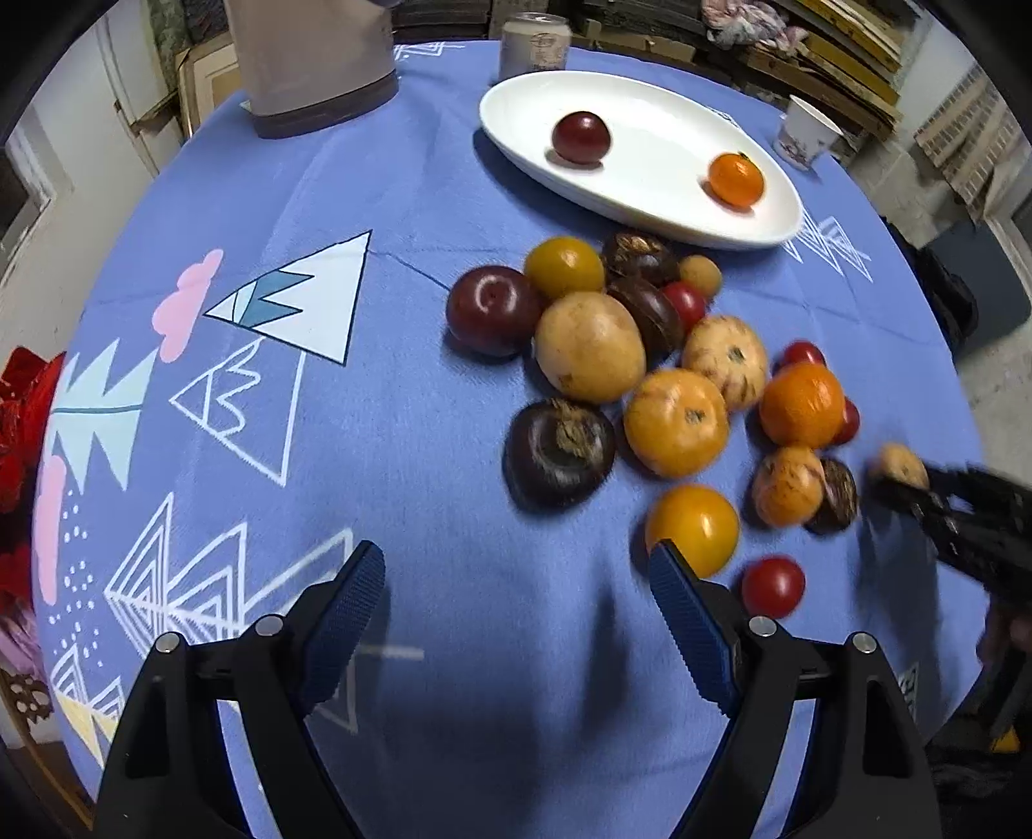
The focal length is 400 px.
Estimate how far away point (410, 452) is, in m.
0.16
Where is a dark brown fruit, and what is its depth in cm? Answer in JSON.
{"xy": [492, 313], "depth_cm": 14.9}
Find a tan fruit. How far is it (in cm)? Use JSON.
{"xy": [589, 350], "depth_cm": 14.1}
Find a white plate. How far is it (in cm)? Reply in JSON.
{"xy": [650, 179], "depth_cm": 23.1}
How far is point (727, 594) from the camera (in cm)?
8.4
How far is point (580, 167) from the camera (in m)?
0.23
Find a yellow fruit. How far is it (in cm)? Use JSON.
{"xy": [693, 517], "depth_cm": 12.9}
